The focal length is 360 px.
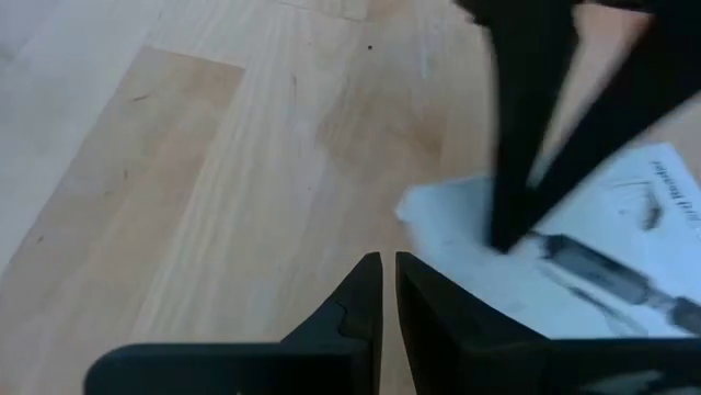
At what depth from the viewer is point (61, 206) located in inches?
4.85

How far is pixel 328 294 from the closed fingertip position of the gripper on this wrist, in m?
0.03

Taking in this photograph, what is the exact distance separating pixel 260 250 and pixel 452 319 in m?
0.08

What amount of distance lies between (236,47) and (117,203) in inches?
3.27

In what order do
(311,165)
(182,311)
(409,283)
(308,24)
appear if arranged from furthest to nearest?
1. (308,24)
2. (311,165)
3. (182,311)
4. (409,283)

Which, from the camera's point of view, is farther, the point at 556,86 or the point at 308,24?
the point at 308,24

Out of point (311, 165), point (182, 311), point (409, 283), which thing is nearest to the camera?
point (409, 283)

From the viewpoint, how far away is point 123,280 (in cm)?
11.6

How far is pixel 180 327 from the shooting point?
0.370ft

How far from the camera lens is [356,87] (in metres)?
0.16

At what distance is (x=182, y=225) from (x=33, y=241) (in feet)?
0.16

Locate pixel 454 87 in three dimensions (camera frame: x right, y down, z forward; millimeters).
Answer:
(46, -53, 163)

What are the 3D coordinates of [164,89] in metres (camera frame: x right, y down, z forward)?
(-0.078, -0.046, 0.146)

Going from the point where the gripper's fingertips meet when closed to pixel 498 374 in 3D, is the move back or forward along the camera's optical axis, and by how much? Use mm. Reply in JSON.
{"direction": "back", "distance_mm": 64}

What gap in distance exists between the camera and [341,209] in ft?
0.44

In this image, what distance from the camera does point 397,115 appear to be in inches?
6.03

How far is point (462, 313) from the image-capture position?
0.07 m

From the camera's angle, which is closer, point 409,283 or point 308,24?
point 409,283

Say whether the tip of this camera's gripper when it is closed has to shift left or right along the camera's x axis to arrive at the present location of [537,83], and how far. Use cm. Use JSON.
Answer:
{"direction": "right", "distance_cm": 4.0}

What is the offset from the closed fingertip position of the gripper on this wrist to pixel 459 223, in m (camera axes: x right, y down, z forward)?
(0.030, -0.011, 0.024)

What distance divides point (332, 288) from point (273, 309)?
0.82 inches

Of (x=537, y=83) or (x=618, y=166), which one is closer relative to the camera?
(x=537, y=83)

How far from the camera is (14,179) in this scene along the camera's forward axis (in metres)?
0.12

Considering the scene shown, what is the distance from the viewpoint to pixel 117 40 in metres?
0.15

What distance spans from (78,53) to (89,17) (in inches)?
0.83

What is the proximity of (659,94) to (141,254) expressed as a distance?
15.4 centimetres

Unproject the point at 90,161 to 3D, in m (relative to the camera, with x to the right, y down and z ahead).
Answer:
(-0.098, -0.015, 0.131)
